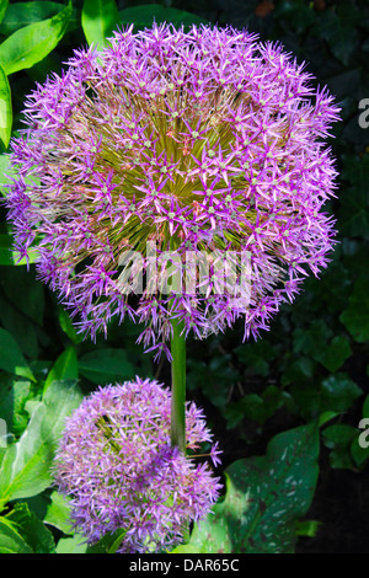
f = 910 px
Looking through the camera, the green flower stem at (178,387) is about 42.3 centimeters away.
Looking through the camera, the purple allium flower globe at (175,177) is about 39.1 centimeters away.
Looking through the camera, the broad green leaf at (262,499) is about 55.6 centimeters away.
For the purple allium flower globe at (175,177), the width is 14.0 centimeters.
The width of the broad green leaf at (262,499) is 5.8 centimeters.
The 3D distance between the purple allium flower globe at (175,177) and the green flower stem at (178,387) comes to 9.9 centimeters.
